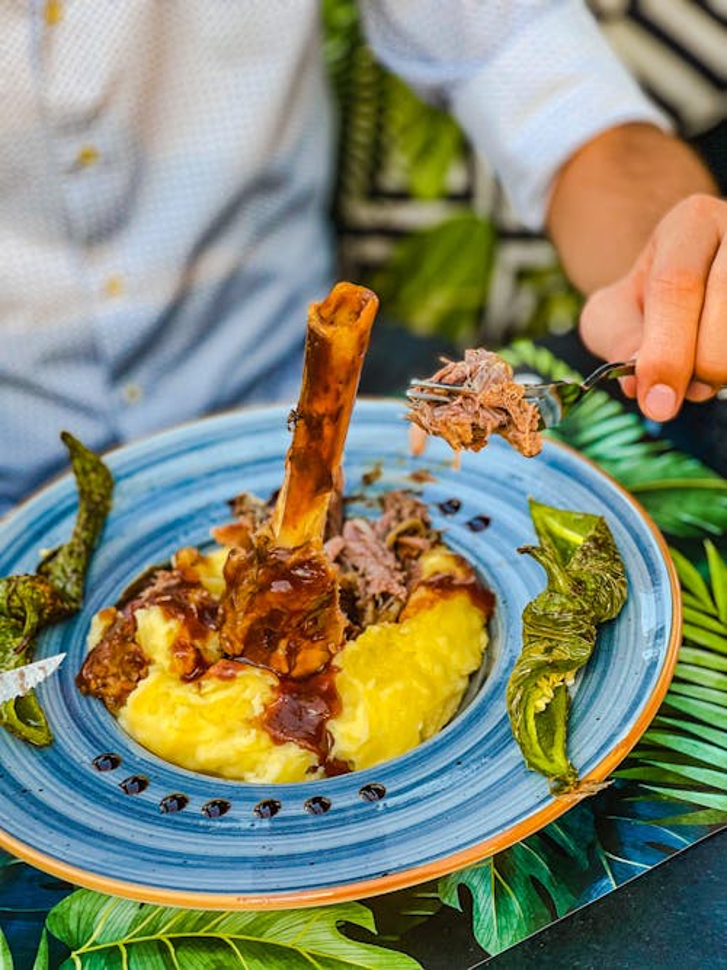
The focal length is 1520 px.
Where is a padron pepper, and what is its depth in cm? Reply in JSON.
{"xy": [561, 633], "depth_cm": 57.6}
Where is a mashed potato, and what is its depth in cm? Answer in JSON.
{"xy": [368, 687], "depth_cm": 59.2}
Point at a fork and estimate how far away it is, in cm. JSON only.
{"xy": [535, 393], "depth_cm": 62.4}
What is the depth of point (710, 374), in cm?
62.8
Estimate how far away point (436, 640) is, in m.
0.614
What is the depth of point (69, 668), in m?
0.620
